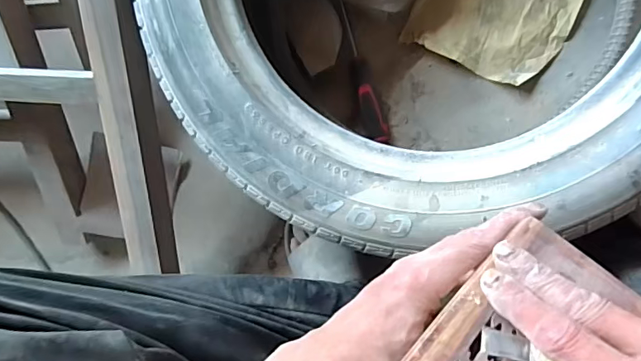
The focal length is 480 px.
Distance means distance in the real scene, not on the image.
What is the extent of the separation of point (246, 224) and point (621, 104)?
48.2 centimetres

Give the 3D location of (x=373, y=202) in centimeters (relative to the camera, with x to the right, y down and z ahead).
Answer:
(4.8, 2.0, 41.9)

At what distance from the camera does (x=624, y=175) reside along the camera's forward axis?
0.367 meters

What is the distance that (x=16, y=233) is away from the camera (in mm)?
779

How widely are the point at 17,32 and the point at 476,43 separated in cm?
54.4

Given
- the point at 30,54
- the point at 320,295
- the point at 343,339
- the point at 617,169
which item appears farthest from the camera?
the point at 30,54

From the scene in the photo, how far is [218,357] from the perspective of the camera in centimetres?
38.8

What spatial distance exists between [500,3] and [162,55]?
404 mm

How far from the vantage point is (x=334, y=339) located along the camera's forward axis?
28.9 cm

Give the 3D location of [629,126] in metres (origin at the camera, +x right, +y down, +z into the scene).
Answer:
(0.254, -0.045, 0.368)

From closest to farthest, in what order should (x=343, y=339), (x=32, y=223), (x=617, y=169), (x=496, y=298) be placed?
(x=496, y=298) < (x=343, y=339) < (x=617, y=169) < (x=32, y=223)

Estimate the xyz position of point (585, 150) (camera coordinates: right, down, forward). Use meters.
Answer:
(0.220, -0.025, 0.376)

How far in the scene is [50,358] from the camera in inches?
11.37

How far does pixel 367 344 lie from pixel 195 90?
291 mm

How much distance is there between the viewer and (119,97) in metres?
0.532

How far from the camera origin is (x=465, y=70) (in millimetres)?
592

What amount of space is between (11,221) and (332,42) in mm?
560

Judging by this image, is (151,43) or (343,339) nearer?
(343,339)

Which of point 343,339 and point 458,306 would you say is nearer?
point 458,306

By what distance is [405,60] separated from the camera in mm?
621

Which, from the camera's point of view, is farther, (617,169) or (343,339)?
(617,169)

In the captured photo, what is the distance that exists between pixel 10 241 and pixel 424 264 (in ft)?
2.433

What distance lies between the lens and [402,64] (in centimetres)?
62.3
